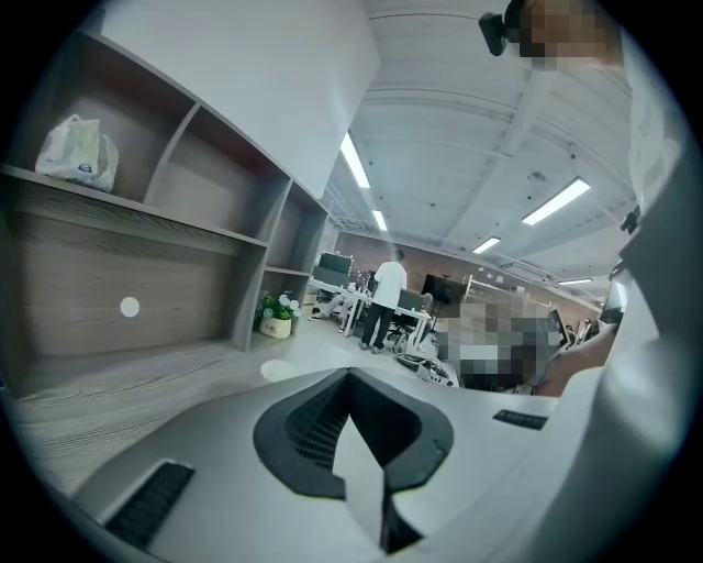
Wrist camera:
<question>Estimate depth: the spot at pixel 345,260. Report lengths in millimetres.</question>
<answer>Depth: 2915 mm.</answer>
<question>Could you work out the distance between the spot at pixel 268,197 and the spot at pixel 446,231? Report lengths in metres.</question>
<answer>Looks like 4.834 m.</answer>
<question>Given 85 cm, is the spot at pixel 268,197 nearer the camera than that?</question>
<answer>Yes.</answer>
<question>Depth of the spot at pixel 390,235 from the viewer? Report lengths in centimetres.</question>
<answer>The camera is 526.0 cm from the spot at pixel 390,235.</answer>
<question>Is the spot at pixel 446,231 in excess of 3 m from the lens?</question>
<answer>Yes.</answer>
